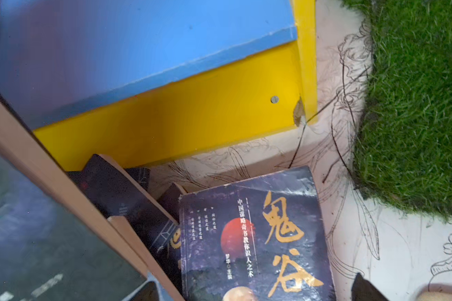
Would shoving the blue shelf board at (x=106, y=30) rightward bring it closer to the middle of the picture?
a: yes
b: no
a: yes

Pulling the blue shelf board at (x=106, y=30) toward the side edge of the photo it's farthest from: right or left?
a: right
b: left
a: right

